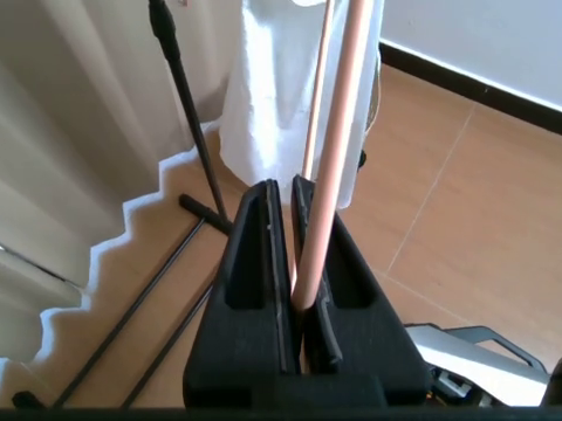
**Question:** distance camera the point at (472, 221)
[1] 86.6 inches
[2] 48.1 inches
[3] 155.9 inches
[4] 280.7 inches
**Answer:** 2

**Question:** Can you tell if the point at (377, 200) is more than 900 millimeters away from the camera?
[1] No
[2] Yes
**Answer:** 2

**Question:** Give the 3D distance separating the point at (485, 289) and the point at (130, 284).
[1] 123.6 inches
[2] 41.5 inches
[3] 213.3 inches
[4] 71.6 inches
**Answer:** 2

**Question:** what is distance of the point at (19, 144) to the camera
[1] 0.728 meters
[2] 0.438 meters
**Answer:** 1

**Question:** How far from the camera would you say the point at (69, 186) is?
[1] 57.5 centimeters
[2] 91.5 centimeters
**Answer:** 2

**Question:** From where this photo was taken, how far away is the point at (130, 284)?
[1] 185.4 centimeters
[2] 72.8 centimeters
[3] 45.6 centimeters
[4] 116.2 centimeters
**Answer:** 4

